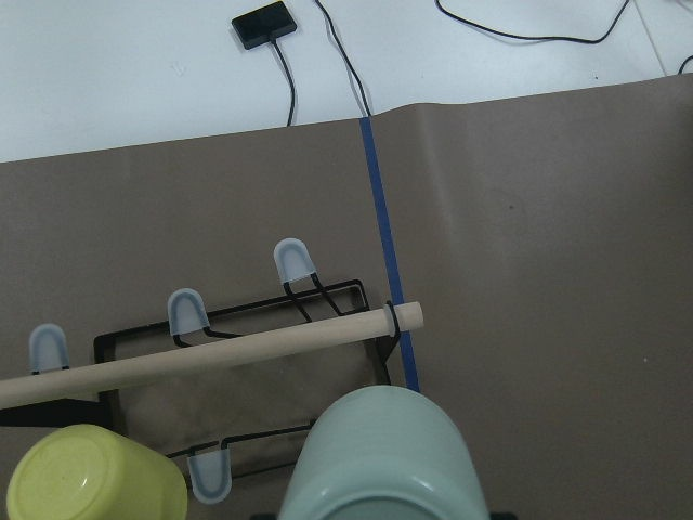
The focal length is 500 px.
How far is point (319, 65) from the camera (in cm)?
63.9
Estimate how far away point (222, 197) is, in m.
0.470
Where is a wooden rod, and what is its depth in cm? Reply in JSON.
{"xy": [364, 325], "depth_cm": 25.2}
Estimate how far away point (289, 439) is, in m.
0.403
